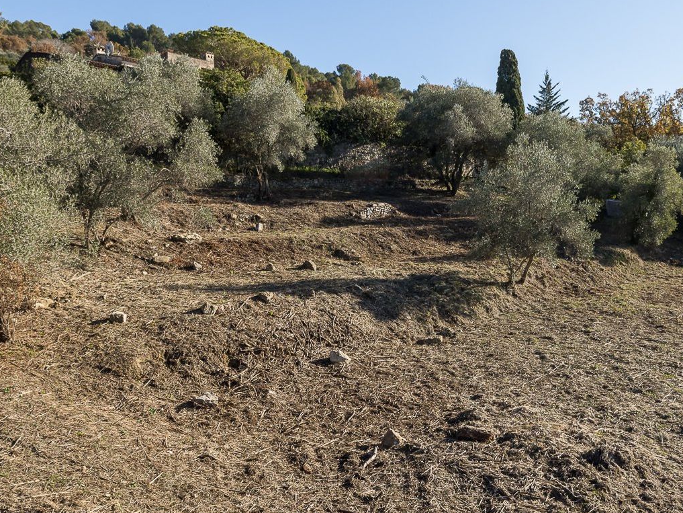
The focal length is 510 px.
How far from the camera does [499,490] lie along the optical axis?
640 centimetres

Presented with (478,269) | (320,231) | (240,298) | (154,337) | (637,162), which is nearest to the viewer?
(154,337)

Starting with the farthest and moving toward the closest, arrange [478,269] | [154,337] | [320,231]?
[320,231], [478,269], [154,337]

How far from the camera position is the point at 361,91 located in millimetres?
65744

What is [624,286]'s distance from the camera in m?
17.7

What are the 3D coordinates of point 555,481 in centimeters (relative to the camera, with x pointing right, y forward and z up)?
(287, 641, -299)

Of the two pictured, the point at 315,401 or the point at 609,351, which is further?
the point at 609,351

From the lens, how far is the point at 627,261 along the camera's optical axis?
20209 millimetres

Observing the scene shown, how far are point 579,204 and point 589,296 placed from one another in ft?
10.4

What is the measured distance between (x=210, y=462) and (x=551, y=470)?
15.7 feet

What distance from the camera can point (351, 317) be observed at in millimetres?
12307

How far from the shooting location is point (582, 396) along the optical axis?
8.92 metres

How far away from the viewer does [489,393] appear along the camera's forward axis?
9.27m

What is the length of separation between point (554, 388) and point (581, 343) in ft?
10.2

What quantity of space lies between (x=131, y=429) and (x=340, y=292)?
630 centimetres

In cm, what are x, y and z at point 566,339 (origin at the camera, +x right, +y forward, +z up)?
(574, 1220, -209)

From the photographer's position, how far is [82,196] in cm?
1562

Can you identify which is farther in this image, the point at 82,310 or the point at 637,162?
the point at 637,162

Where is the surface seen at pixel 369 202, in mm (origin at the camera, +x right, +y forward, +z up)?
(1664, 26152, 2754)

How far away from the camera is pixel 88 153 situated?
14.6 metres

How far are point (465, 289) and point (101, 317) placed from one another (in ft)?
30.5

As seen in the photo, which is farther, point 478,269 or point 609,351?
point 478,269

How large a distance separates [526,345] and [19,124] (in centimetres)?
1176
